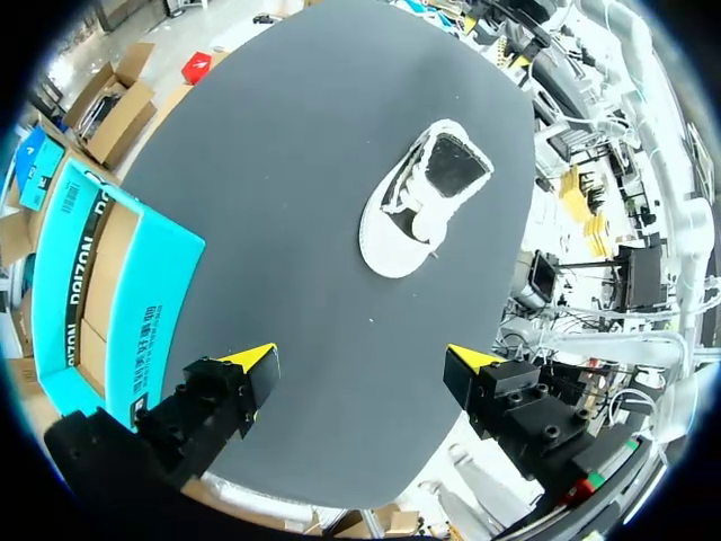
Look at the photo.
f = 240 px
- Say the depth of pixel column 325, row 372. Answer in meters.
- approximately 0.290 m
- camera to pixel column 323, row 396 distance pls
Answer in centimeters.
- approximately 28.7 cm
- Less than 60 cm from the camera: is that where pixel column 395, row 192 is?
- yes
